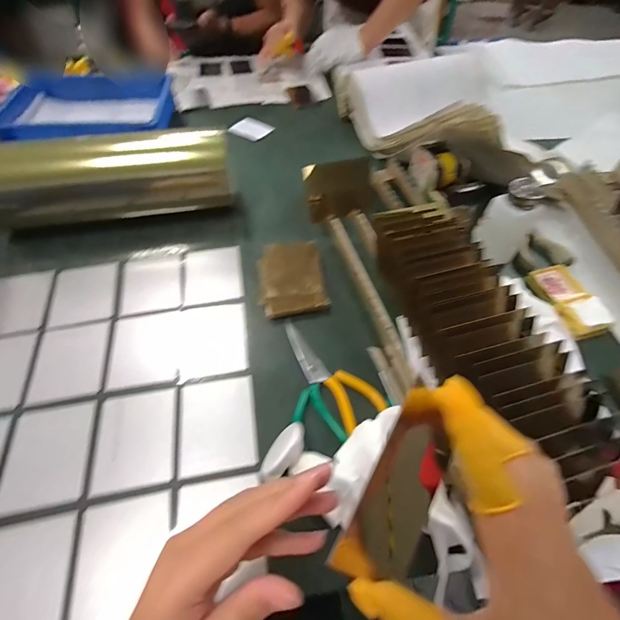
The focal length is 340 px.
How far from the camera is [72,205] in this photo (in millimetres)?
521

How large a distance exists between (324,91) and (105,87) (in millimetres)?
496

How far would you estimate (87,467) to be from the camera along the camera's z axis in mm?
348

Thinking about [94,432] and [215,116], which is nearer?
[94,432]

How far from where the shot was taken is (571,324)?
446 mm

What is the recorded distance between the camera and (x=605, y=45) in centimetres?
94.6

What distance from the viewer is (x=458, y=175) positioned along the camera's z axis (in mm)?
538

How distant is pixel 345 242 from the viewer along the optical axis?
48.5 centimetres

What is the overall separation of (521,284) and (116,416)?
0.555m

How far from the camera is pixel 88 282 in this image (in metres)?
0.482

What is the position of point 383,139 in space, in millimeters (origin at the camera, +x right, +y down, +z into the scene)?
(140, -324, 639)

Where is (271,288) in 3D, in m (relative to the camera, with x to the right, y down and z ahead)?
(-0.054, -0.030, 0.467)

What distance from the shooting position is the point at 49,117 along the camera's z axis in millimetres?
682

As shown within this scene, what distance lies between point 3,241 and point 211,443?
18.30 inches

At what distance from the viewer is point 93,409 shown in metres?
0.383

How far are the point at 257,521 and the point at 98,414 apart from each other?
299mm

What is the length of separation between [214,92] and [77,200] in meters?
0.451

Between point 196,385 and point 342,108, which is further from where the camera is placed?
point 342,108

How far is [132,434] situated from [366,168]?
0.449 metres

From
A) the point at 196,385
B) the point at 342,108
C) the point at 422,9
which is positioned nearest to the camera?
the point at 196,385

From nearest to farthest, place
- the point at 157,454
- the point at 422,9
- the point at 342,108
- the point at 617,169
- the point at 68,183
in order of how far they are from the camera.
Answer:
1. the point at 157,454
2. the point at 68,183
3. the point at 617,169
4. the point at 342,108
5. the point at 422,9

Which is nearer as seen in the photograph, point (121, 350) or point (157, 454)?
point (157, 454)

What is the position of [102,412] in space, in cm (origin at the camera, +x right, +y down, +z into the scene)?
(-23.5, 11.5, 38.1)
